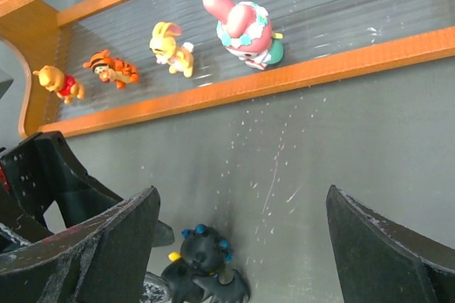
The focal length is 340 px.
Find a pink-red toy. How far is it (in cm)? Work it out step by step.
Location: (244, 28)
Opposite edges: (221, 40), (267, 12)
Apparent size = √((267 - 221)² + (40 - 12)²) = 54 px
Actual size ≈ 4.1 cm
Depth = focal length · actual size / apparent size = 340 · 4.1 / 54 = 25.8 cm
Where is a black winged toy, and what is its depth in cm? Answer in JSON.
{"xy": [197, 272], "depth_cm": 26.5}
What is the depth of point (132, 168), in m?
0.36
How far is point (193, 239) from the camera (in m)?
0.28
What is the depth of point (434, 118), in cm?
24.6
